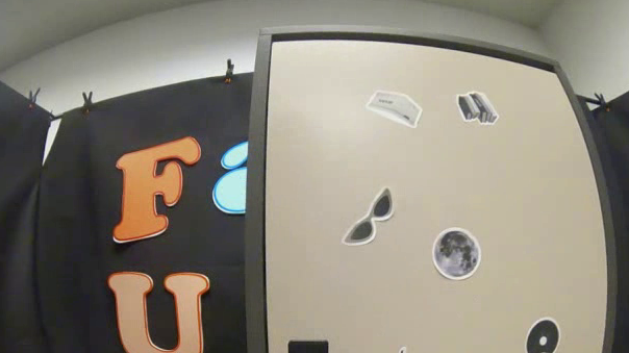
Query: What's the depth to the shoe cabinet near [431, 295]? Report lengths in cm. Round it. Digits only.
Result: 24
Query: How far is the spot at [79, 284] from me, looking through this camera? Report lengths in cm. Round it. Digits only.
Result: 74
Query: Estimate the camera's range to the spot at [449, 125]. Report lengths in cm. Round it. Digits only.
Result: 30
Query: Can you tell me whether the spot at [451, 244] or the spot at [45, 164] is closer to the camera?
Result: spot at [451, 244]
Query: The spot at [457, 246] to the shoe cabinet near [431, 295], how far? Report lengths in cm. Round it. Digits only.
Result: 5
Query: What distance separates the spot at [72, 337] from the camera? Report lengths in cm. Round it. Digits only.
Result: 67
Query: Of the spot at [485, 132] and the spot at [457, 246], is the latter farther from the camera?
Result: no
